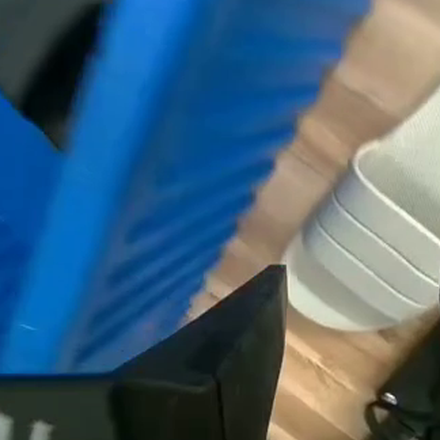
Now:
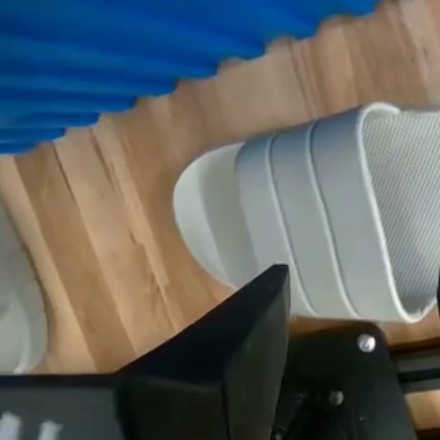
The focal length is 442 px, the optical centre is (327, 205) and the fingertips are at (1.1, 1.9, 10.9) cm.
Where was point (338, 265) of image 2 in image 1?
[409, 263]
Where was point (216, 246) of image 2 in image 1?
[331, 307]
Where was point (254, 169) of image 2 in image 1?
[317, 240]
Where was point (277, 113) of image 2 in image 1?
[308, 194]
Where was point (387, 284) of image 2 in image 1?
out of view
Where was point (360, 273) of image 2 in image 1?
[426, 258]
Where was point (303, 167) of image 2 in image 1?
[345, 219]
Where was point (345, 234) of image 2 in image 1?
[398, 240]
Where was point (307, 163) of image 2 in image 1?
[345, 215]
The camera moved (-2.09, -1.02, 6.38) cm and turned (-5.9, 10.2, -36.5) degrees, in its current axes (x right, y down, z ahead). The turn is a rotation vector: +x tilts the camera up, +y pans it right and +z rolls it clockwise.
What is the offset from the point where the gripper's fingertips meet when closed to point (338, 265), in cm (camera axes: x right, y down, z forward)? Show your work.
In image 1: (409, 263)
Lens distortion: small
Without the rotation = (409, 263) rotated by (5.9, -10.2, 36.5) degrees = (299, 232)
Shift in x = 299 − 338 = -39 px
Pixels from centre = 299 − 327 = -28 px
Depth = (focal length × move right − pixels from centre × move ahead) ÷ shift = (442 × (-2.09) − (-28) × 6.38) ÷ (-39) = (-923.78 − (-178.64)) ÷ (-39) = -745.14 ÷ (-39) = 19.1 cm
Right of the camera = (x − centre x) × depth ÷ focal length = (338 − 327) × 19.1 ÷ 442 = 0.5 cm
Down from the camera = (y − centre y) × depth ÷ focal length = (265 − 205) × 19.1 ÷ 442 = 2.6 cm
From the fingertips = (right, down, depth) − fingertips = (0.5, 2.6, 19.1) − (1.1, 1.9, 10.9) = (-0.6, 0.7, 8.2) cm
Between the fingers? no
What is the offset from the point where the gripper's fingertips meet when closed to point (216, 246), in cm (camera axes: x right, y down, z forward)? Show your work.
In image 1: (331, 307)
Lens distortion: small
Without the rotation = (331, 307) rotated by (5.9, -10.2, 36.5) degrees = (209, 223)
Shift in y = 223 − 246 = -23 px
Pixels from centre = 223 − 205 = 18 px
Depth = (focal length × move down − pixels from centre × move ahead) ÷ shift = (442 × (-1.02) − 18 × 6.38) ÷ (-23) = (-450.84 − 114.84) ÷ (-23) = -565.68 ÷ (-23) = 24.6 cm
Right of the camera = (x − centre x) × depth ÷ focal length = (216 − 327) × 24.6 ÷ 442 = -6.2 cm
Down from the camera = (y − centre y) × depth ÷ focal length = (246 − 205) × 24.6 ÷ 442 = 2.3 cm
From the fingertips = (right, down, depth) − fingertips = (-6.2, 2.3, 24.6) − (1.1, 1.9, 10.9) = (-7.3, 0.4, 13.7) cm
Between the fingers? no
